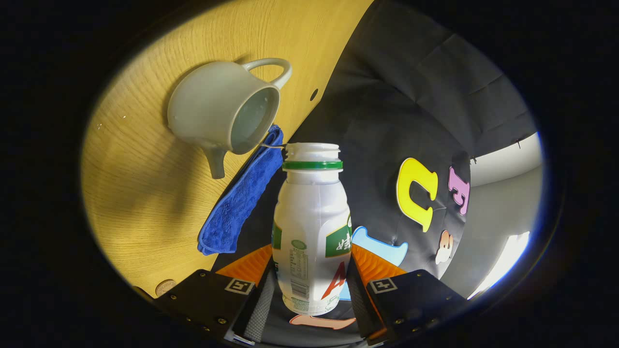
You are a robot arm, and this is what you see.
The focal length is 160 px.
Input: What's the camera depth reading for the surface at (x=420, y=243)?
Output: 19.2 inches.
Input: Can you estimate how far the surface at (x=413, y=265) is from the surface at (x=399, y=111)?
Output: 29.7 inches.
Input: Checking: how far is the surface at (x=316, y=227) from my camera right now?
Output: 3.3 inches.
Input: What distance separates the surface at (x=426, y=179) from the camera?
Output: 21.5 inches.
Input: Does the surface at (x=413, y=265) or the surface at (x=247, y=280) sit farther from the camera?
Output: The surface at (x=413, y=265).
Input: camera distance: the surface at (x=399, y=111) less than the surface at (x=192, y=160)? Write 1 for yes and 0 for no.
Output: 0
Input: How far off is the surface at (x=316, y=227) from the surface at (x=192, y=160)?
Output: 7.5 inches.
